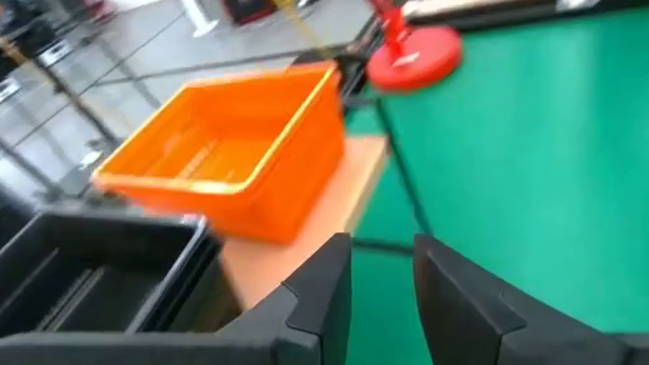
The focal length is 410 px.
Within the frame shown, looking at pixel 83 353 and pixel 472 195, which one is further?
pixel 472 195

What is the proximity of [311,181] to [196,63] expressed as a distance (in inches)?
158.28

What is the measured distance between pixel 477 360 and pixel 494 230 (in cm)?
34.9

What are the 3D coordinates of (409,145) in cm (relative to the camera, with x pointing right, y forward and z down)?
(11.2, 52.7, -4.8)

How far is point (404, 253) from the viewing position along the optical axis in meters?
0.409

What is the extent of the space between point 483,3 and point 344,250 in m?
0.742

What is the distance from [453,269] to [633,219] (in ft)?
1.150

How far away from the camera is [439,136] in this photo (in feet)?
1.686

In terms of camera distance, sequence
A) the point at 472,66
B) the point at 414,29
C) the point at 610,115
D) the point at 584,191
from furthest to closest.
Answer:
the point at 414,29
the point at 472,66
the point at 610,115
the point at 584,191

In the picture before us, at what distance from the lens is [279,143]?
224mm

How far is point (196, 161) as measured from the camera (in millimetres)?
346

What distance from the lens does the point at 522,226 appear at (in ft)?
1.227

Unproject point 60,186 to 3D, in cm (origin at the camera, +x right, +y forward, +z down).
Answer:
(-179.3, 283.9, 3.1)

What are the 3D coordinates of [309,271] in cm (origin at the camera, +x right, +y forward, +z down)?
(-0.3, 8.1, 1.8)

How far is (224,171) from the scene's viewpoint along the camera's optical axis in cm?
34.1

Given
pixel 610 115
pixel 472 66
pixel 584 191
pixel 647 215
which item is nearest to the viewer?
pixel 647 215

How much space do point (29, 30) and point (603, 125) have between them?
3.118 meters

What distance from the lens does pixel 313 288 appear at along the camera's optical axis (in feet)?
0.242

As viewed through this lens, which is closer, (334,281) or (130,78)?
(334,281)

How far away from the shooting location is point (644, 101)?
418 mm

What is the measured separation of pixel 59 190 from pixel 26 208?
677 millimetres

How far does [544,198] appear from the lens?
15.18 inches

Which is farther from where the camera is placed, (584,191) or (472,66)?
(472,66)
